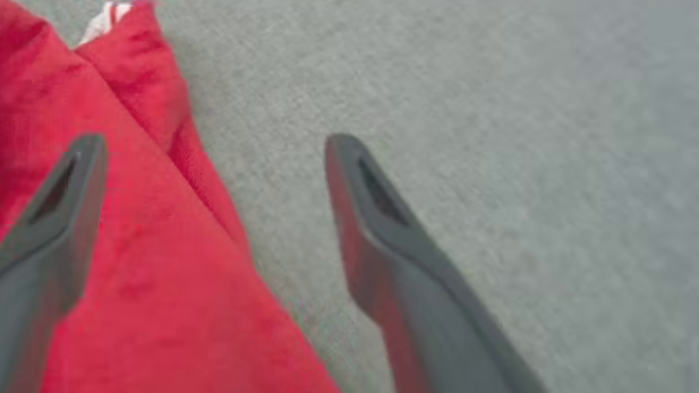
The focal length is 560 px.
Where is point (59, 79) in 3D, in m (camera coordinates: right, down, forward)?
(-0.093, -0.037, 0.164)

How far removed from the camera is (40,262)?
0.071 metres

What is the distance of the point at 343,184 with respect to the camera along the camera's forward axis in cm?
9.9

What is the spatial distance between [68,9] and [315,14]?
10.5 centimetres

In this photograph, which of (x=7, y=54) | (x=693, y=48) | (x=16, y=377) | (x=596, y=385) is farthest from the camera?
(x=693, y=48)

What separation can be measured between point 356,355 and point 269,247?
4.4 centimetres

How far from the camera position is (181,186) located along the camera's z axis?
0.168 meters

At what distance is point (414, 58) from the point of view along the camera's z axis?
23.6 cm

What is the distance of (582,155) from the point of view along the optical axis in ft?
0.788

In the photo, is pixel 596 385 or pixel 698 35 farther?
pixel 698 35

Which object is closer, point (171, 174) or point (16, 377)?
point (16, 377)

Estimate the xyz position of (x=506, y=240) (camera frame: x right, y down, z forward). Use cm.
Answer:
(5.3, 1.4, 21.8)

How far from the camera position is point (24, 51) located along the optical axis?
16.2cm

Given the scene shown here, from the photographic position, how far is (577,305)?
216mm

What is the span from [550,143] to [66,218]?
0.200 metres

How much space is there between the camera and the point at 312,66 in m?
0.223

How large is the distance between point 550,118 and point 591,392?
3.93 inches

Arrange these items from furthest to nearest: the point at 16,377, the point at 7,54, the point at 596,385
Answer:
the point at 596,385
the point at 7,54
the point at 16,377

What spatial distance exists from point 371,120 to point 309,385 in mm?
101

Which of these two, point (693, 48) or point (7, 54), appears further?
point (693, 48)

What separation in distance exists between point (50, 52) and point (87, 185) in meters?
0.105

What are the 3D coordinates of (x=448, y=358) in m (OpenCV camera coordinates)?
(0.011, 0.019, 0.075)

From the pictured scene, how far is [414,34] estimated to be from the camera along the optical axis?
24.1cm
